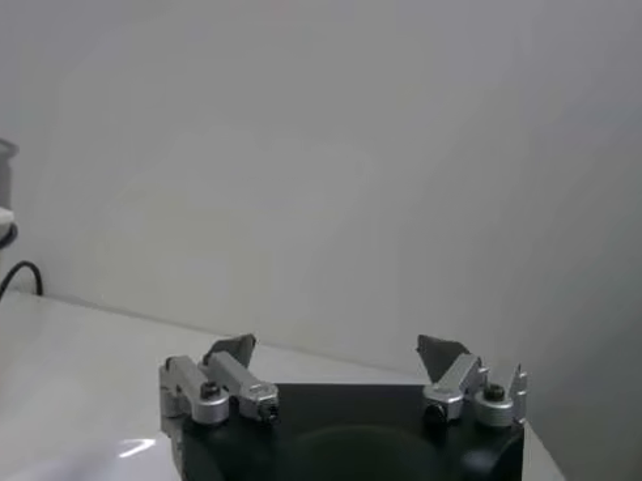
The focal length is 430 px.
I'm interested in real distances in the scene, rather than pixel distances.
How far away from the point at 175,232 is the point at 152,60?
0.209 m

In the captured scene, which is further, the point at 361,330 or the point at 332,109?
the point at 361,330

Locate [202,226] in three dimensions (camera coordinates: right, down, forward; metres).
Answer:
(-0.151, -0.017, 0.543)

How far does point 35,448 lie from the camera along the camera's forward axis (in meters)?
0.337

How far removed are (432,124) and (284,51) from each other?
0.191 metres

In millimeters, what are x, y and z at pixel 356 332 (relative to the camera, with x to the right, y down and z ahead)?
(45, 119, 551)

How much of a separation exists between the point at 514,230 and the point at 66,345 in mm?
540

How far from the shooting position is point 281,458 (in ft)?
0.401

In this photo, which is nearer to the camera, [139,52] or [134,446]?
[134,446]

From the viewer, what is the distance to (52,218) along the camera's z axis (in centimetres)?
56.0

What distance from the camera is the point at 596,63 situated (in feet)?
1.533

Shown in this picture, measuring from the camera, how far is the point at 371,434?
0.136m

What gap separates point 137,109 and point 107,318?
27.4 cm

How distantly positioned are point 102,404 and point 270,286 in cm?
22.7

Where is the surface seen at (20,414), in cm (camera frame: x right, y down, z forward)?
(-26.4, 15.3, 36.9)

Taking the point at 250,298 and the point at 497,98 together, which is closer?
the point at 497,98

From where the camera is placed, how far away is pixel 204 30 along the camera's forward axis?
50.0 cm

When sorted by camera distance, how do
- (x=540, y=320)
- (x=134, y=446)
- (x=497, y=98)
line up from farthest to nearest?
(x=540, y=320)
(x=497, y=98)
(x=134, y=446)

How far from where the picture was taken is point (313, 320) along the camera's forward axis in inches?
21.78

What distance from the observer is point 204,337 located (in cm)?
55.8

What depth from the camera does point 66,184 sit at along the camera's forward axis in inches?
21.64

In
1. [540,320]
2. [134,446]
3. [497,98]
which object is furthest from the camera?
[540,320]

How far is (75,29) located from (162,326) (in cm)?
38.5
